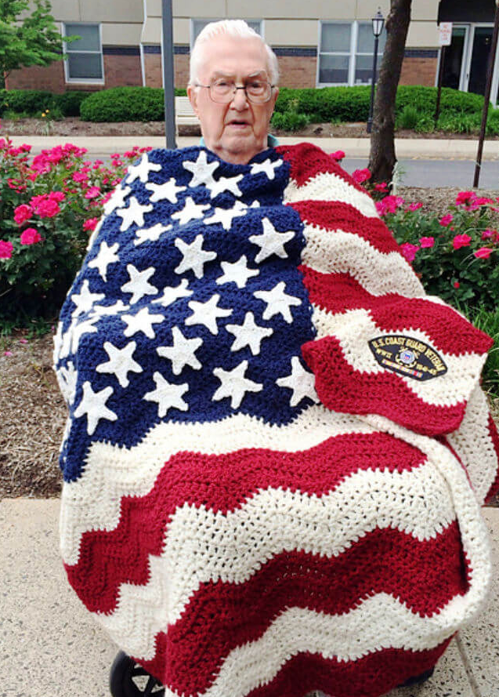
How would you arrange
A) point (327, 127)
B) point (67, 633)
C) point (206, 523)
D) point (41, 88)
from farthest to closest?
1. point (41, 88)
2. point (327, 127)
3. point (67, 633)
4. point (206, 523)

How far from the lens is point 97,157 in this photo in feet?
40.7

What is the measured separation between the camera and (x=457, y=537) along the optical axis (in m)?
1.43

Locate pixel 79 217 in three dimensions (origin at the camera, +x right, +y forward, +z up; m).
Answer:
(-0.95, 3.89, 0.73)

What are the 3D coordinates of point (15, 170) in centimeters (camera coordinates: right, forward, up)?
(-129, 381, 98)

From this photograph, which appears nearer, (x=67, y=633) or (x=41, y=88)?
(x=67, y=633)

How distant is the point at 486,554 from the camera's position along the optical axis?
141cm

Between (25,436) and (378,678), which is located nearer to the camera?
(378,678)

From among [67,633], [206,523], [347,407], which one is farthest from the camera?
[67,633]

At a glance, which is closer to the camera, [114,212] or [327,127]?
[114,212]

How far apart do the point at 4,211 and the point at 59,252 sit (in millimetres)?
421

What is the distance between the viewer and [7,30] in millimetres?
16092

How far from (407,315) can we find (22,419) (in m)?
1.86

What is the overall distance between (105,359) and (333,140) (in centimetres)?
1367

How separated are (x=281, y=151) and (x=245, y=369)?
2.41 feet

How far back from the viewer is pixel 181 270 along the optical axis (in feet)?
5.84

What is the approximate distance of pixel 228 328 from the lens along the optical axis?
165 cm

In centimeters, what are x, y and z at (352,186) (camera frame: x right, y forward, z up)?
(29, 197, 46)

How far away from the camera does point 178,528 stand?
4.38 feet

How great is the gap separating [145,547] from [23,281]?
2449 millimetres

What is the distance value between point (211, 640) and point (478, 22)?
2030 cm

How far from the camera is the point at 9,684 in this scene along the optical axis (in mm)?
1759

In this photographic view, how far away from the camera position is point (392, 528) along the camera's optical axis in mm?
1375
